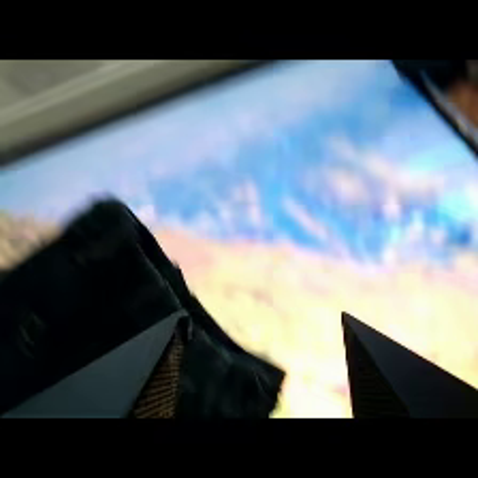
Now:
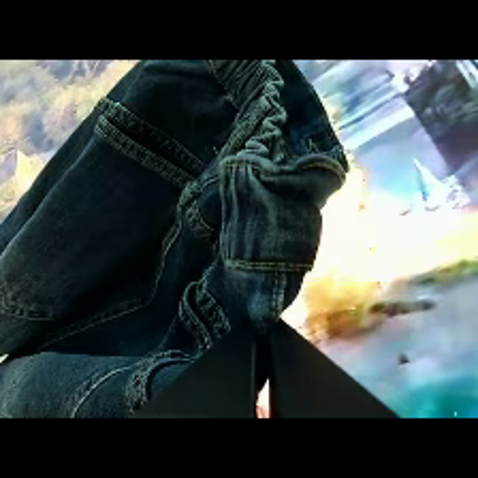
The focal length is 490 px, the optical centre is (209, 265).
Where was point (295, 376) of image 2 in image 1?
on the gripper
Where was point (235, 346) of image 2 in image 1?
on the gripper
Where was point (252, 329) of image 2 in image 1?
on the gripper
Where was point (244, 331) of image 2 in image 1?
on the gripper
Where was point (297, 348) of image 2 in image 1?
on the gripper
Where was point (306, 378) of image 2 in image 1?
on the gripper
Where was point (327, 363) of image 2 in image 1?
on the gripper
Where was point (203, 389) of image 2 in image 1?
on the gripper
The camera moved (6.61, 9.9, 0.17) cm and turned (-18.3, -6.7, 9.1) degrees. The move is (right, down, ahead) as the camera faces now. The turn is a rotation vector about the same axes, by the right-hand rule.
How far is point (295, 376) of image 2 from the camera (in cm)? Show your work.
Match in image 1: it moves with the camera, so can't triangulate
Depth by eye: about 11.6 cm
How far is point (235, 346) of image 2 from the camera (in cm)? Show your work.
Match in image 1: it moves with the camera, so can't triangulate
Depth by eye: about 13.3 cm
